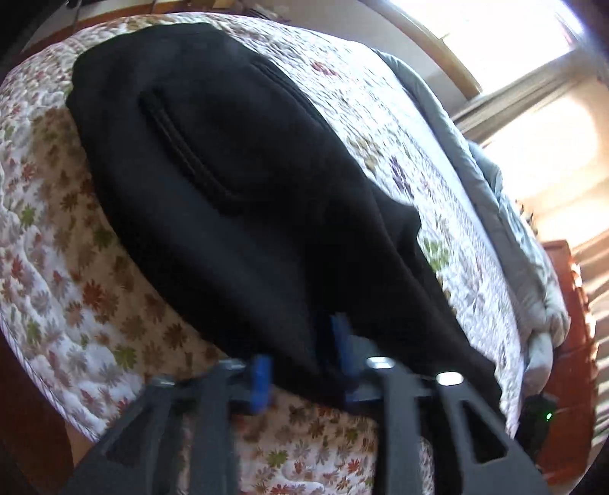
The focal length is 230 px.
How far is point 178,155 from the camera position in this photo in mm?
106

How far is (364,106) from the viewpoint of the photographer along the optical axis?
14.47 inches

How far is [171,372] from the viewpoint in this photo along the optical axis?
0.299 ft

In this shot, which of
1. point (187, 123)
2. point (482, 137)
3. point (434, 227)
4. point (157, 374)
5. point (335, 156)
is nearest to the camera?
point (157, 374)

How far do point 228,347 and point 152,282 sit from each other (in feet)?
0.168

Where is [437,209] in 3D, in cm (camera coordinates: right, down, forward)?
(26.1, -9.6, 39.7)

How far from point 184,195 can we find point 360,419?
0.607 ft

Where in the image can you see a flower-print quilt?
(76,305)

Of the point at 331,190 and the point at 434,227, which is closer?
the point at 331,190

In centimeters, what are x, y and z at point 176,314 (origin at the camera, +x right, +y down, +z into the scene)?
(-6.5, 2.8, 10.4)

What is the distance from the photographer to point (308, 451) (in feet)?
0.357

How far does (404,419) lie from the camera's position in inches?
1.87

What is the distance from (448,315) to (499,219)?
2.894ft

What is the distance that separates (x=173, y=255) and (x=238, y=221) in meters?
0.041

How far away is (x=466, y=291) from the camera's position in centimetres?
34.3

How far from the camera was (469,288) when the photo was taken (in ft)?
1.173

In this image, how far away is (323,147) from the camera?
0.133 metres

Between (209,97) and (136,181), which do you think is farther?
(209,97)

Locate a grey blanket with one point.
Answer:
(514, 248)
